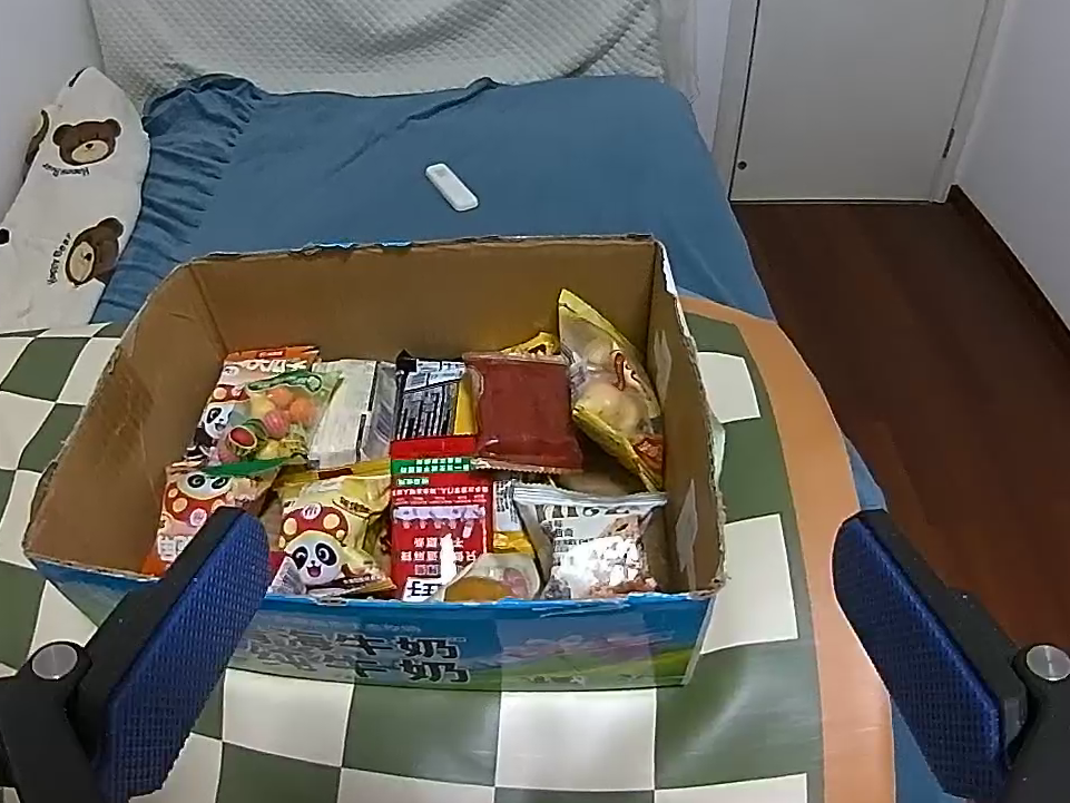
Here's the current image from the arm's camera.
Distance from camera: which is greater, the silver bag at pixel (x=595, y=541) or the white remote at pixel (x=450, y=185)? The white remote
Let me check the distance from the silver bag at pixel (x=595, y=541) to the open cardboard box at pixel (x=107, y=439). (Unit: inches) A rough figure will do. 11 in
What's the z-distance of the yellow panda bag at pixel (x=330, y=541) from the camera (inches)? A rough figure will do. 13 in
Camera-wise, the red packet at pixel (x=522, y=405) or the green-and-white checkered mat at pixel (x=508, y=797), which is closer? The green-and-white checkered mat
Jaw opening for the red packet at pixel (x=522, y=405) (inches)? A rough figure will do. 2 in
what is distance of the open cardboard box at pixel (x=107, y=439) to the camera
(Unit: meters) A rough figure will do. 0.34 m
